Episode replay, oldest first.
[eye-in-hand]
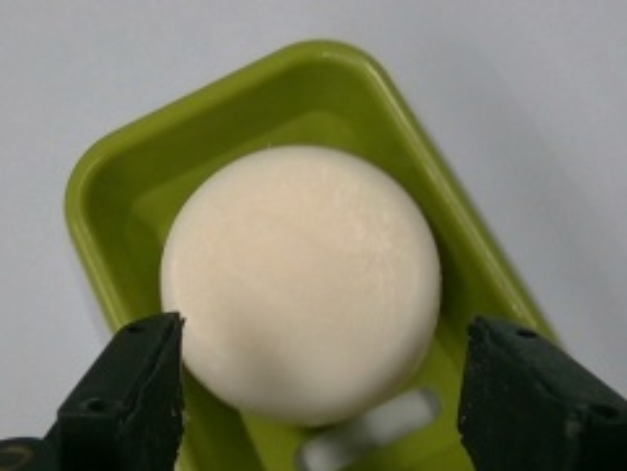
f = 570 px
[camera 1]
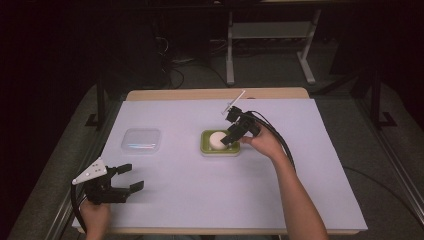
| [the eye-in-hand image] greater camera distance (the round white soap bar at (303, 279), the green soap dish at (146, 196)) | The green soap dish |
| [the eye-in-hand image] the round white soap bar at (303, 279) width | 62 mm |
